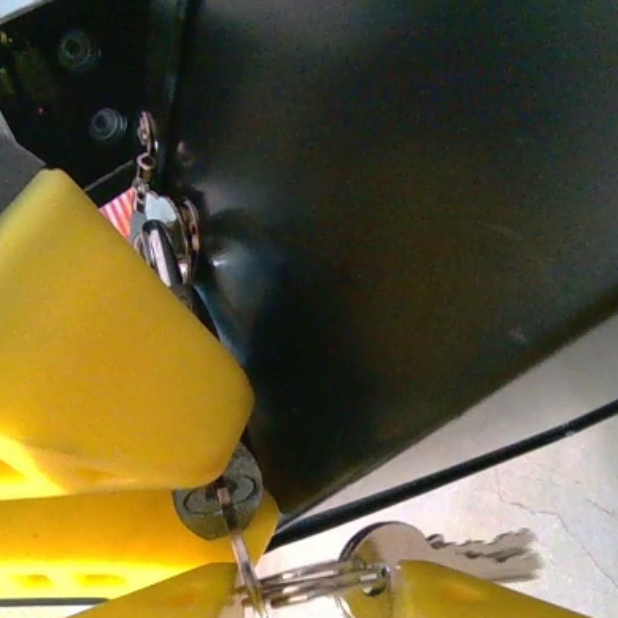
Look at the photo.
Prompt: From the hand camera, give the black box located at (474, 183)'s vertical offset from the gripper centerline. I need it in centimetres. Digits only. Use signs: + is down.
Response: -6.3

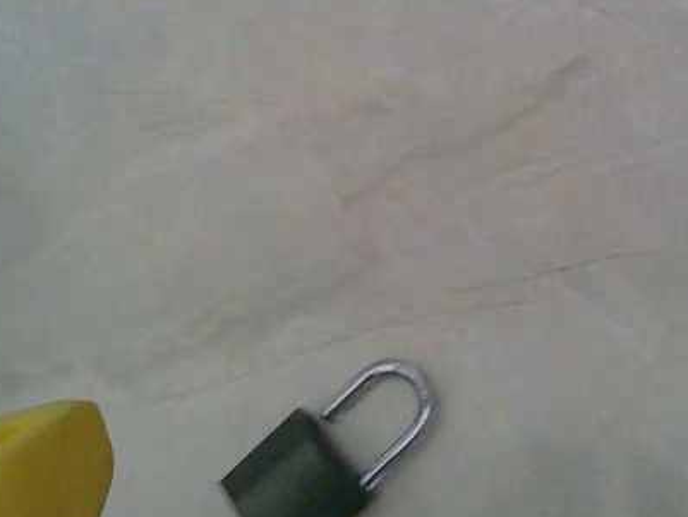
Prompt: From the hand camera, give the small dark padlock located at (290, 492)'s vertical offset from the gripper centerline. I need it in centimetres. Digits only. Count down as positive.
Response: 7.5

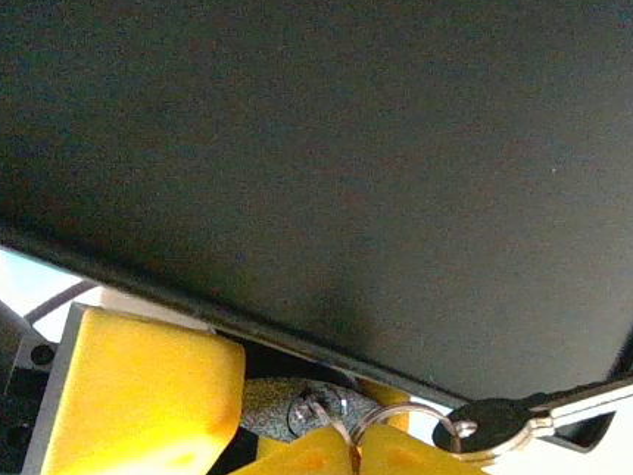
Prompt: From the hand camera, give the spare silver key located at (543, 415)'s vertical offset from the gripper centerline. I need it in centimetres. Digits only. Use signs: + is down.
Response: -0.3

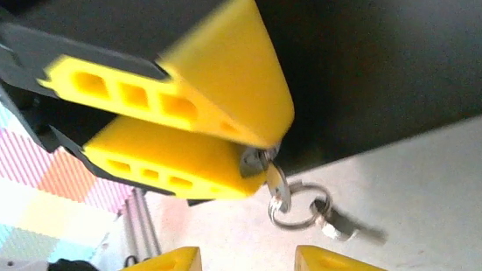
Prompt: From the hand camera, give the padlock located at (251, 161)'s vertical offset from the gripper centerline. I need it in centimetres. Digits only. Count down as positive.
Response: -1.6

